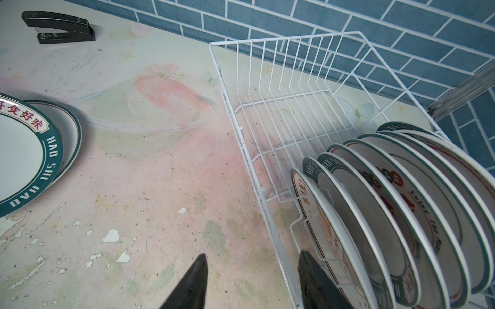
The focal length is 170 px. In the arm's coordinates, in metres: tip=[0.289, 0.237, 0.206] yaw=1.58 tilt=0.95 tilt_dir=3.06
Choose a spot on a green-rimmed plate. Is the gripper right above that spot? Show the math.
Green-rimmed plate: pixel (62, 117)
Going straight down, the gripper lands at: (233, 259)
Offset right in the picture ≈ -0.303 m
Offset up in the picture ≈ 0.205 m
Picture right, in the arm's axes = (cos(yaw), sin(yaw)) = (cos(1.58), sin(1.58)) = (-0.009, 1.000)
Picture up, in the arm's axes = (-sin(yaw), cos(yaw)) = (-1.000, -0.009)
Move = offset right × picture right + offset up × picture up = -0.303 × (-0.009, 1.000) + 0.205 × (-1.000, -0.009) = (-0.202, -0.305) m
New position = tip + move = (0.289, 0.237) + (-0.202, -0.305) = (0.087, -0.068) m
Length of the move = √((-0.202)² + (-0.305)²) = 0.366 m
Lined up (within 0.02 m)? 0.366 ≥ 0.02, so no
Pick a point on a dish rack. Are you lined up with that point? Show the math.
Dish rack: pixel (284, 128)
Going straight down, the gripper lands at: (233, 259)
Offset right in the picture ≈ 0.102 m
Offset up in the picture ≈ 0.240 m
Picture right, in the arm's axes = (cos(yaw), sin(yaw)) = (cos(1.58), sin(1.58)) = (-0.009, 1.000)
Picture up, in the arm's axes = (-sin(yaw), cos(yaw)) = (-1.000, -0.009)
Move = offset right × picture right + offset up × picture up = 0.102 × (-0.009, 1.000) + 0.240 × (-1.000, -0.009) = (-0.241, 0.100) m
New position = tip + move = (0.289, 0.237) + (-0.241, 0.100) = (0.048, 0.337) m
Length of the move = √((-0.241)² + 0.100²) = 0.261 m
Lined up (within 0.02 m)? 0.261 ≥ 0.02, so no
